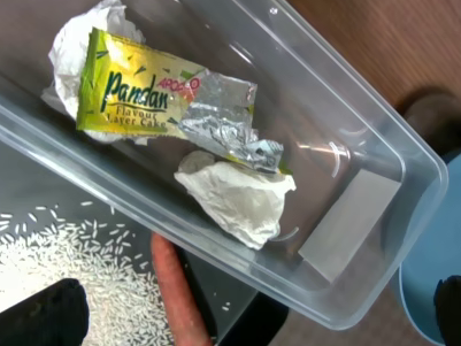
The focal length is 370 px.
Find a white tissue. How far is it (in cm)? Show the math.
Location: (239, 193)
Endpoints: (175, 174), (281, 215)
Span in pixels = √((281 − 175)² + (215 − 174)²) = 114 px
Real span ≈ 8.2 cm
Depth = focal length × real span ÷ span in pixels = 370 × 8.2 ÷ 114 = 26.6 cm
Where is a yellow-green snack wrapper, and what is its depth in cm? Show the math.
Location: (139, 83)
Endpoints: (82, 78), (191, 102)
Span in pixels = √((191 − 82)² + (102 − 78)²) = 112 px
Real span ≈ 6.6 cm
Depth = focal length × real span ÷ span in pixels = 370 × 6.6 ÷ 112 = 21.8 cm
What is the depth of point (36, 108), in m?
0.242
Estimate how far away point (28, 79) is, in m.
0.242
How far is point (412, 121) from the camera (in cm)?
35.0
